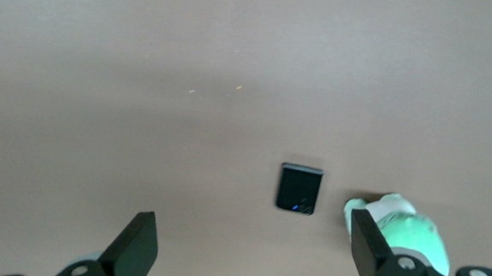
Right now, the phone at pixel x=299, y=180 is 43.4 cm from the gripper tips.
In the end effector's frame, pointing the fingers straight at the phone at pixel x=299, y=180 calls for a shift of 5.7 cm right and 13.8 cm down.
